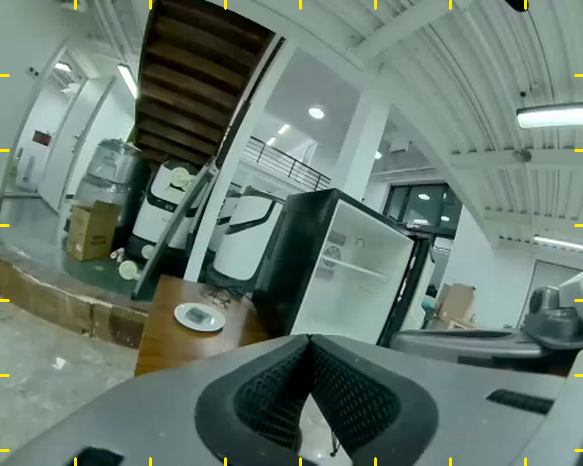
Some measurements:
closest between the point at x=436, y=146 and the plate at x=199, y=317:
plate at x=199, y=317
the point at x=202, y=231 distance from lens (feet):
5.1
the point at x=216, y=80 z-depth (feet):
7.3
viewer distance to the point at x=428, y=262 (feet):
2.6
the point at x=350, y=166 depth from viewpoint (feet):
5.8
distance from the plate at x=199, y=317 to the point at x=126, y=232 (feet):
7.2
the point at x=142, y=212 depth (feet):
6.6
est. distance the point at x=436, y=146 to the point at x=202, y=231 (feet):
10.4
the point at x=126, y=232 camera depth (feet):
6.7
